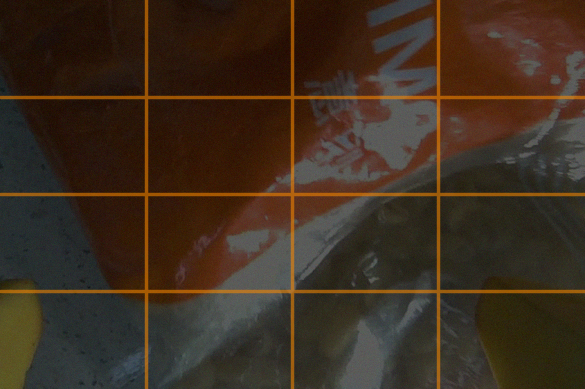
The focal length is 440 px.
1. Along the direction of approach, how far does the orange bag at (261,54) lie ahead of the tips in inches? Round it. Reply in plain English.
The forward distance from the fingertips along the tool axis to the orange bag at (261,54) is 1 inch.
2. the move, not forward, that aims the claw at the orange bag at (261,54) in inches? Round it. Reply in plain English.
The sideways and vertical offset from the gripper's axis to the orange bag at (261,54) is 0 inches right and 2 inches up.
